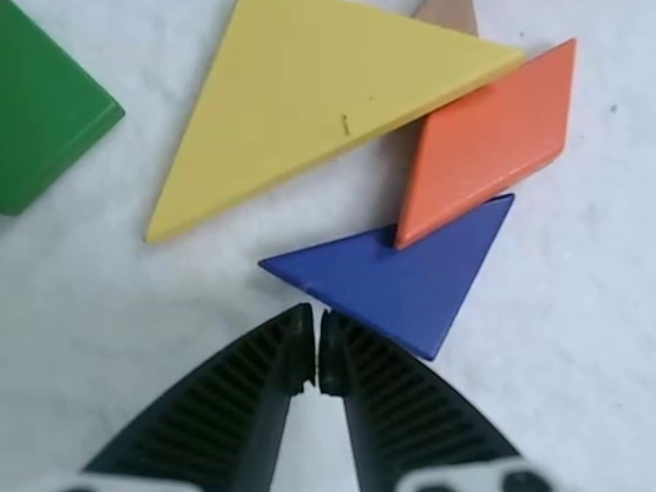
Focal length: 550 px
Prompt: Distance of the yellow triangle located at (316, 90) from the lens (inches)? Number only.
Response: 5.1

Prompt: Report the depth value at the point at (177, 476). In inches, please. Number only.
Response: 3.2

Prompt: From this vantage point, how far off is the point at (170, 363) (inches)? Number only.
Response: 5.4

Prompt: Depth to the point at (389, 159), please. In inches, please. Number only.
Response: 5.7

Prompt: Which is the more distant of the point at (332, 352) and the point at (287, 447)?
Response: point at (287, 447)

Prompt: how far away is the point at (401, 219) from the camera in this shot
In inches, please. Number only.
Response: 5.2

